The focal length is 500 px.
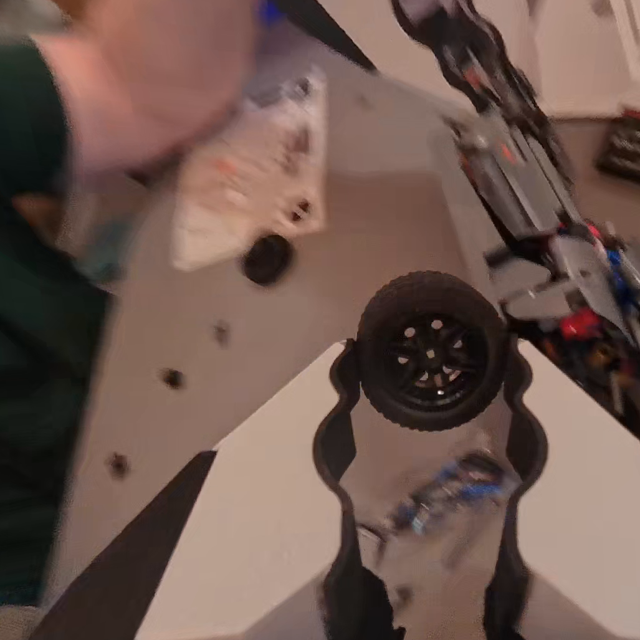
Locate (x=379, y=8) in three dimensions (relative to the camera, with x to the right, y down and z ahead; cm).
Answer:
(2.7, -12.0, 21.7)

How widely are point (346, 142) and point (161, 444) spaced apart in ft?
0.950

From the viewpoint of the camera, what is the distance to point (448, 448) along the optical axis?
0.981 feet

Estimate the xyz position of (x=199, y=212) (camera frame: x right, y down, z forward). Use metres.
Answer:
(-0.102, -0.092, 0.515)

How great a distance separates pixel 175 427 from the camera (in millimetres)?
434

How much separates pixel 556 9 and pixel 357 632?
17.51 inches

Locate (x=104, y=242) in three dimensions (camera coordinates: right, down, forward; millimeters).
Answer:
(-334, -114, 945)

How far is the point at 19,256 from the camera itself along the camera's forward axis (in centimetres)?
50.8

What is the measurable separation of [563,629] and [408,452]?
10.33 inches

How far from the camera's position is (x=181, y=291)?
1.605 feet

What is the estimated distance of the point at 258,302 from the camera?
43.3 centimetres

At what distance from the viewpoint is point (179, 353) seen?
46.3 cm

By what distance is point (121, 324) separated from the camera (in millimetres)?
517

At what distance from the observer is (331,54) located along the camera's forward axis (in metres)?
0.492

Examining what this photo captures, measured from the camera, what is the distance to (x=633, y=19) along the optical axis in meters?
0.194
